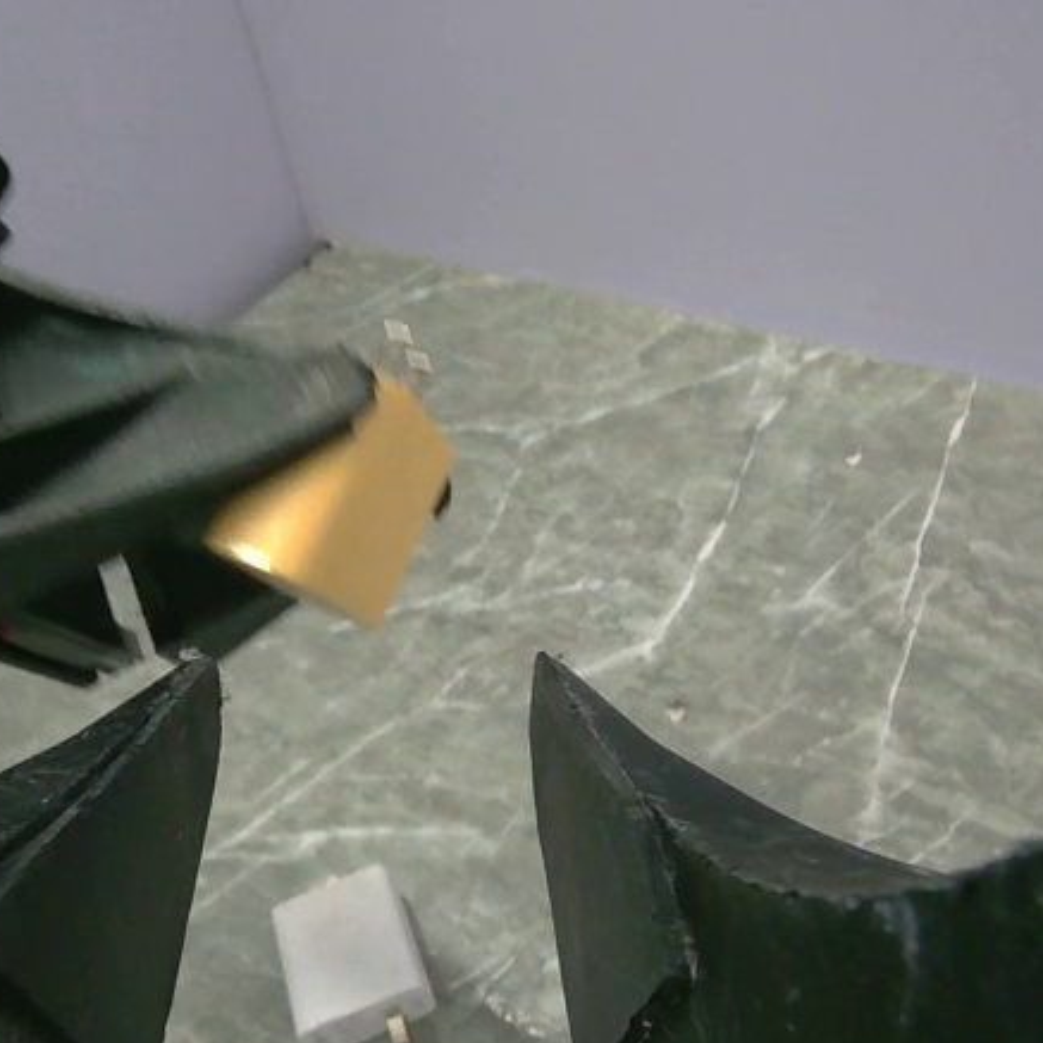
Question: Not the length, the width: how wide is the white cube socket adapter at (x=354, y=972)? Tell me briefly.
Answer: Just about 2.1 inches.

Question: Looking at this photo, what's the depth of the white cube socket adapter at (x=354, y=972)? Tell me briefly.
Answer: Close to 14.6 inches.

